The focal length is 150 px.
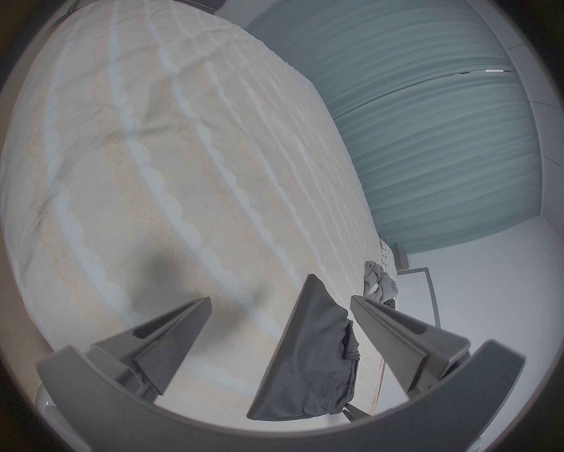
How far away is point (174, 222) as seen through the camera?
0.11 m

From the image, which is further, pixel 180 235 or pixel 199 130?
pixel 199 130

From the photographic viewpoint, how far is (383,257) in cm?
114.9

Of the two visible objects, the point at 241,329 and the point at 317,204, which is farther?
the point at 317,204

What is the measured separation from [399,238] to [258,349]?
1911 mm

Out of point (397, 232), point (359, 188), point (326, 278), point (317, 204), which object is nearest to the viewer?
point (326, 278)

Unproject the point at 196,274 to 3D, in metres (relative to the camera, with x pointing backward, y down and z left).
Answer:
(-0.118, 0.042, 0.074)

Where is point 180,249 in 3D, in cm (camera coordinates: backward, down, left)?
(-11.2, 1.9, 8.5)

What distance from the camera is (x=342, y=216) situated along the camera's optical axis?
47.3cm

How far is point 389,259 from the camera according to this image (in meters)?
1.12

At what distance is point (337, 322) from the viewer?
0.25 metres

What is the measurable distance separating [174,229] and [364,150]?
62.21 inches

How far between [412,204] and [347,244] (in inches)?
54.20

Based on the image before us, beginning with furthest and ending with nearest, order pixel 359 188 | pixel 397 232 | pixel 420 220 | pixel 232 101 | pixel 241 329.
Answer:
pixel 397 232, pixel 420 220, pixel 359 188, pixel 232 101, pixel 241 329

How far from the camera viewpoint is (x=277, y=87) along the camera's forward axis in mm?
343

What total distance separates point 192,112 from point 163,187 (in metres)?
0.11

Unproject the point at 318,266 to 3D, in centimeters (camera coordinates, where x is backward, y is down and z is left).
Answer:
(-28.0, 7.7, -7.0)

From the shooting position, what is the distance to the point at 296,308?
20.6 cm

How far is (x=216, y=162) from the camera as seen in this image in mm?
158

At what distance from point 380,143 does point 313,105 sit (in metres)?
0.90

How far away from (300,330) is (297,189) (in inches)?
9.21

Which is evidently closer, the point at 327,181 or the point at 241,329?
the point at 241,329

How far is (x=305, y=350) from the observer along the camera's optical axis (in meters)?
0.18
